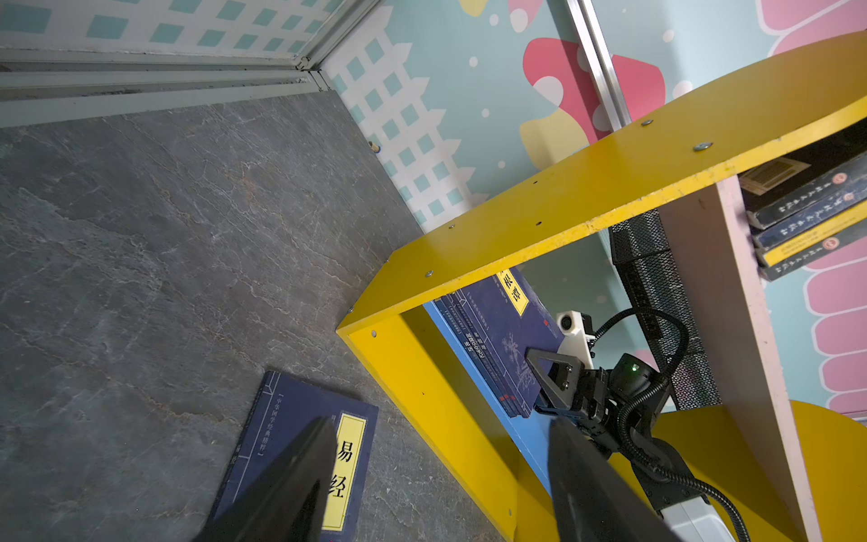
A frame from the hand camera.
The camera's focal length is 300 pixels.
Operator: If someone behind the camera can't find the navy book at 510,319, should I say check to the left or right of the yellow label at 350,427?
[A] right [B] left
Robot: A
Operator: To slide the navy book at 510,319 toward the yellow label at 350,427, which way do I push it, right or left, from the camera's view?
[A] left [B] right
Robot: A
